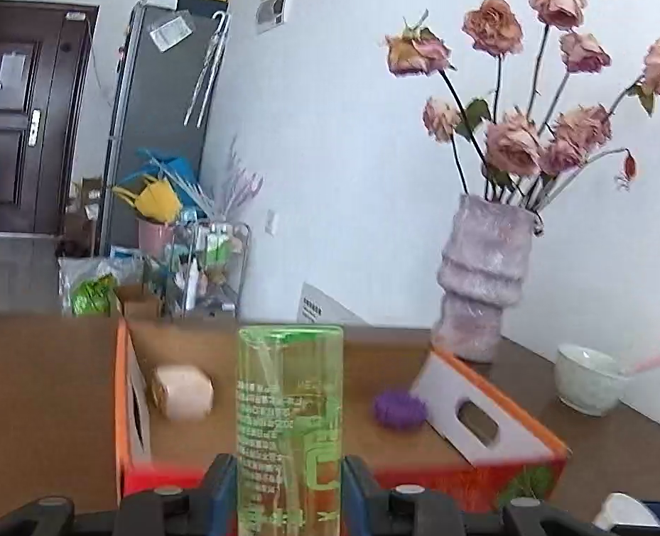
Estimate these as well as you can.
How far off is the red cardboard box at (500, 431) from the green spray bottle at (290, 454)? Round it.
0.4 m
What's the 3D distance the point at (219, 97) to the point at (98, 441)? Round it.
2.8 m
Please compute the straight-line distance between the point at (223, 254) and the point at (41, 242). Round it.
2.9 m
Give me the direct distance from the point at (488, 362) to the point at (195, 193). Round it.
2.0 m
